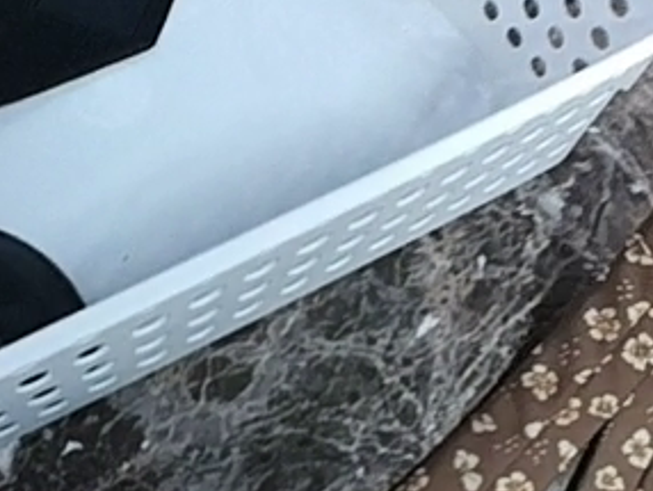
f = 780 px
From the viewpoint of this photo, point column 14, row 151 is 25 cm away.
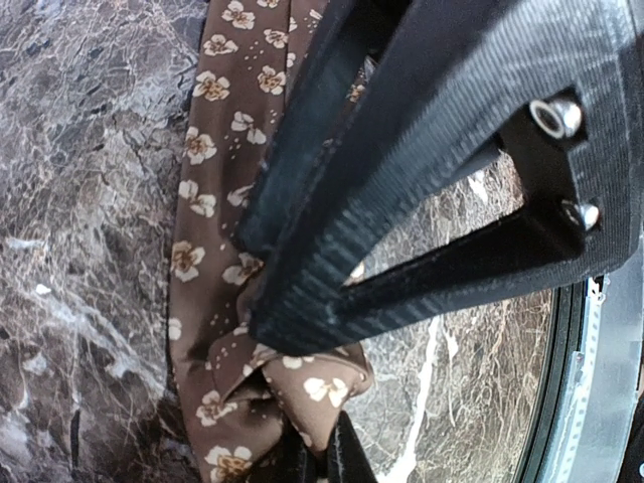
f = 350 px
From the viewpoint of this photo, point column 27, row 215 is 7 cm away.
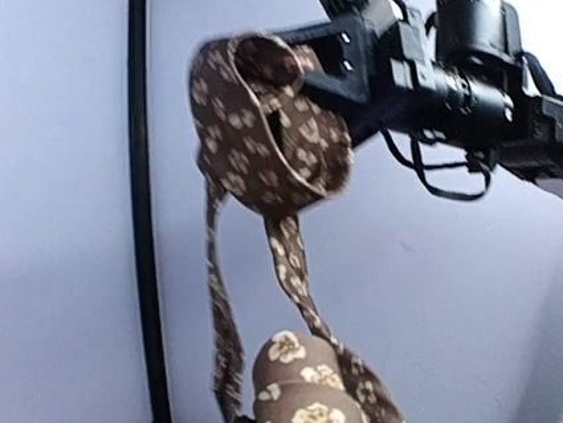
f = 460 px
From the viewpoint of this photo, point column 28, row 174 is 64 cm away.
